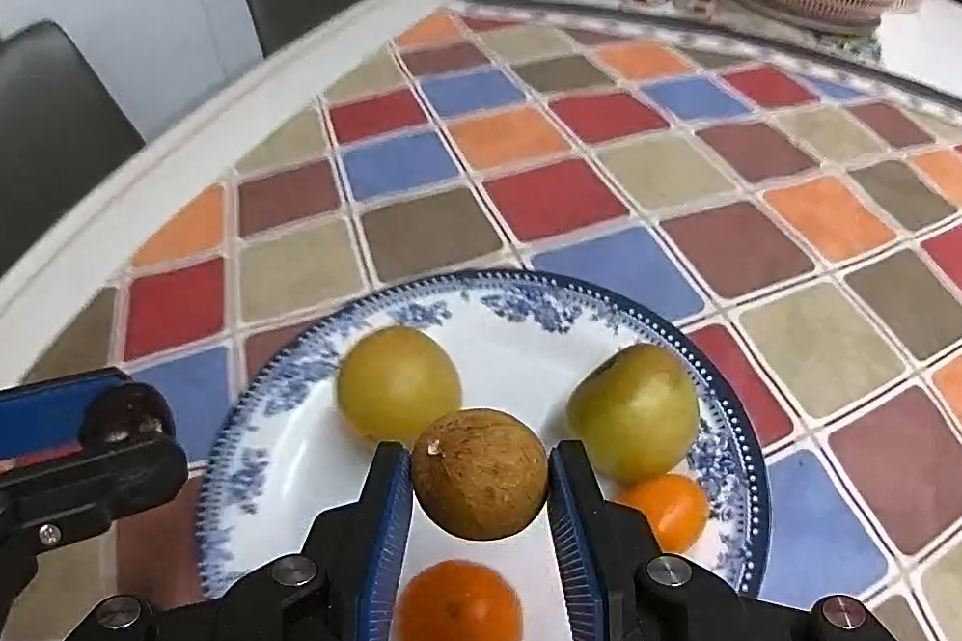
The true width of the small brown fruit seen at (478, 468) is 2.7 cm.
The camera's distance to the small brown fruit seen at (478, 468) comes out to 10.9 cm.
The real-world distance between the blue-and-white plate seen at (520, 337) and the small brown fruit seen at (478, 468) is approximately 15.6 cm.
